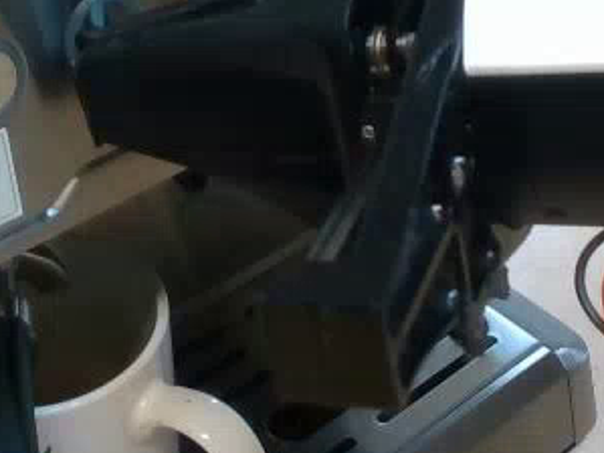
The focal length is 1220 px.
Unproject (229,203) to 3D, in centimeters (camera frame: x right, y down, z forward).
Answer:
(-2.9, -0.9, 49.2)

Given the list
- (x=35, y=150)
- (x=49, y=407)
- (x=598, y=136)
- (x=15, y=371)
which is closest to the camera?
(x=598, y=136)

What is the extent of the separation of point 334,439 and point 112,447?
4.66 inches

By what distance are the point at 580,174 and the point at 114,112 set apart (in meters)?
0.102

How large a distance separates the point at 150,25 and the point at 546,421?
0.299 meters

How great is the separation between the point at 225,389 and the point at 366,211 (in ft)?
1.003

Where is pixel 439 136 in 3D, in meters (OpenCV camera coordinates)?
(0.021, -0.014, 0.186)

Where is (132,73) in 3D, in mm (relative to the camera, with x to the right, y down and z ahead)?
(-34, -31, 247)

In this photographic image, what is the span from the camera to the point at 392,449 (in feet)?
1.491

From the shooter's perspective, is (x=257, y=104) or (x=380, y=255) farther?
(x=257, y=104)

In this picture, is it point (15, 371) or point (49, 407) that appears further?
point (49, 407)

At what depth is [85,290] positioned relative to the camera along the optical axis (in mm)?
377

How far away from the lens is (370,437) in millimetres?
459

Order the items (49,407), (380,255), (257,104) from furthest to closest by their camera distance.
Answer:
(49,407) > (257,104) > (380,255)

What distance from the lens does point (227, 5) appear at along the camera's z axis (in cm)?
23.8

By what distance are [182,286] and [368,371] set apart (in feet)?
1.077

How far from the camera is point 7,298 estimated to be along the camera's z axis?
1.013 ft

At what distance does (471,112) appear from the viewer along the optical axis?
20.1cm

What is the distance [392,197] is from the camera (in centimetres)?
18.0

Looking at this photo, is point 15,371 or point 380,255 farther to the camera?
point 15,371

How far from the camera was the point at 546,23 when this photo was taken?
192mm

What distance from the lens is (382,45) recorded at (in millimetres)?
215

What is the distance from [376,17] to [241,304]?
29.9cm
